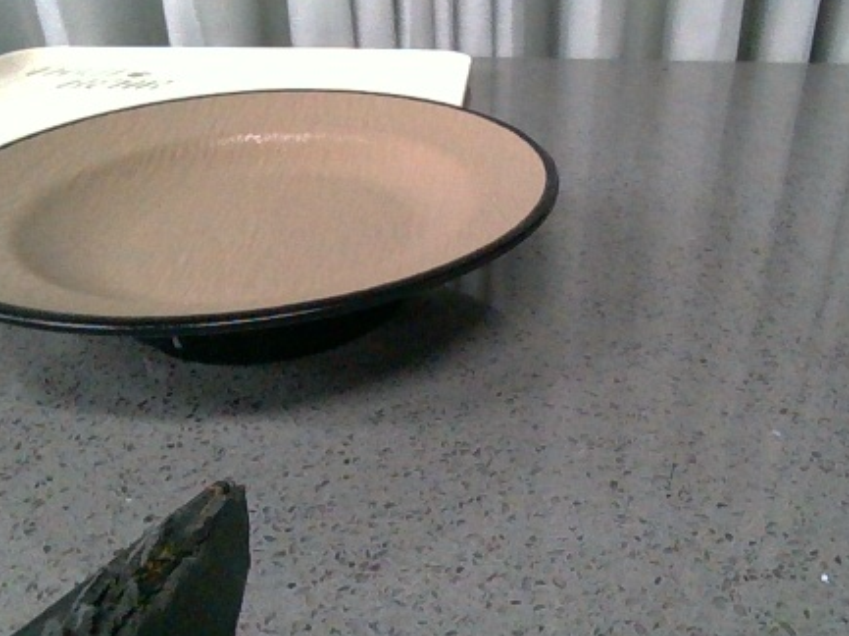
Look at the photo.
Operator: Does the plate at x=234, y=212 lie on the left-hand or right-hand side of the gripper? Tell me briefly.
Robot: The plate at x=234, y=212? left.
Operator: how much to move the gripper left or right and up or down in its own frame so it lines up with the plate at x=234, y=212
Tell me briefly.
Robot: Shift 11.4 centimeters left and 5.2 centimeters down.
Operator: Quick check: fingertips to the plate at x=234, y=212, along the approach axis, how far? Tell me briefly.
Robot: 23.3 centimeters or so.
